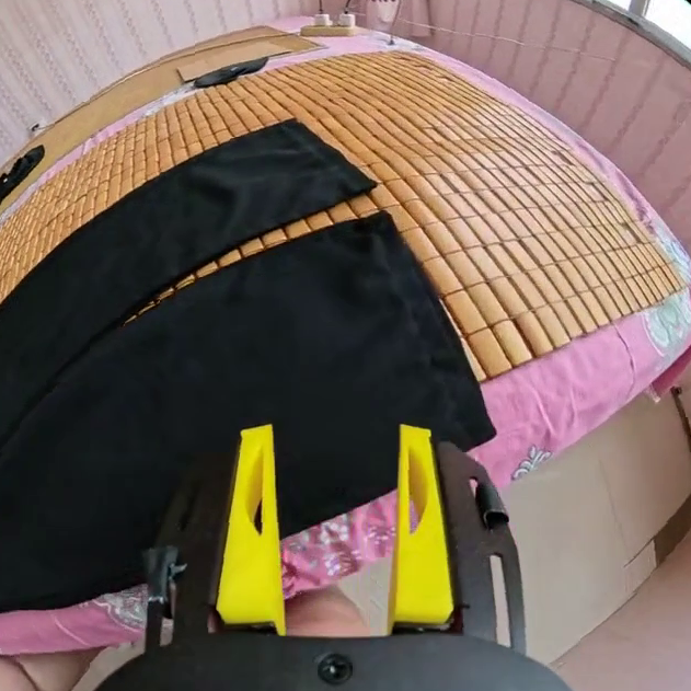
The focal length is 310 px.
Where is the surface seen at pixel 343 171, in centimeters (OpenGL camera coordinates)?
(-0.1, 18.9, -31.6)

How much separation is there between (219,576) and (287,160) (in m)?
0.39

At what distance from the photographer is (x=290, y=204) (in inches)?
11.64

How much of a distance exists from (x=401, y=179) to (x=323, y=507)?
0.32 meters

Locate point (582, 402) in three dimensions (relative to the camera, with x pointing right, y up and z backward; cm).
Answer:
(20.0, -3.5, -21.5)

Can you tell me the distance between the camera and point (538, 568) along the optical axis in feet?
1.86

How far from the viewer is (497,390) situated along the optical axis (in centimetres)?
21.3

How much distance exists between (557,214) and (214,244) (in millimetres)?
367

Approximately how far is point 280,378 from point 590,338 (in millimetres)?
269

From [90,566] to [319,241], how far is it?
0.35m

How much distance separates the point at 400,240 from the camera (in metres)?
0.27

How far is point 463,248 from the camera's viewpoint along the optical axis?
0.877ft

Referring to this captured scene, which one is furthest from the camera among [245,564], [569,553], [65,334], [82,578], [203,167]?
[569,553]

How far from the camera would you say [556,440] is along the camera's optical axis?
0.700 ft

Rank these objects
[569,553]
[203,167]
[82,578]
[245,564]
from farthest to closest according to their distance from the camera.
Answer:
1. [569,553]
2. [203,167]
3. [82,578]
4. [245,564]

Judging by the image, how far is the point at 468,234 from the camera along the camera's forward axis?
0.28 m

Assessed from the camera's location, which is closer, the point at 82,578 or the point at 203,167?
the point at 82,578

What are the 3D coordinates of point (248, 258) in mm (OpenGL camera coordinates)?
(-84, 79, -267)

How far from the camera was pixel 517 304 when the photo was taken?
241mm

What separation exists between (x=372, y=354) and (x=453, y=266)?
11.1 centimetres

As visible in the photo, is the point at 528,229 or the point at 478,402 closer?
the point at 478,402

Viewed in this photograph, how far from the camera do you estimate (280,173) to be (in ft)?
1.06

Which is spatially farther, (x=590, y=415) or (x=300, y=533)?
(x=590, y=415)
